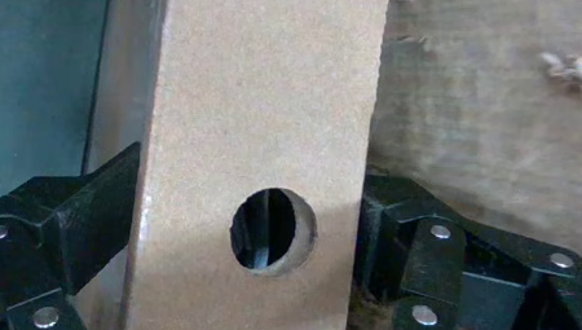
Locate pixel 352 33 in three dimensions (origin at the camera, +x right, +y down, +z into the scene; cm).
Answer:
(1.3, -2.9, 12.8)

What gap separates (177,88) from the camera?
0.374 feet

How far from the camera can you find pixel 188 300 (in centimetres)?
11.8

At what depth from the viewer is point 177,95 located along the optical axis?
114 mm

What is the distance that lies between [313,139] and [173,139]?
31 mm

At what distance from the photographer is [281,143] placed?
0.124 m

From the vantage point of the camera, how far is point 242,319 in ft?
0.404

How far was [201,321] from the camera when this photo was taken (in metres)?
0.120

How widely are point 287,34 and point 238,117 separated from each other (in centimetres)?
2.1

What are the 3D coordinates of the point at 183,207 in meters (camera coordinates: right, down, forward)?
(-0.023, 0.009, 0.116)

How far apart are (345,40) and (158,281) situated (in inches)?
2.60

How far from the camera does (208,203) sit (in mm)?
118

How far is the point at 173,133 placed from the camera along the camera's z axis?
0.114m

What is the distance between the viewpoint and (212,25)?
0.116 metres

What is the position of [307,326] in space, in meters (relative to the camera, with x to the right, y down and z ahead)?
(0.003, 0.036, 0.129)
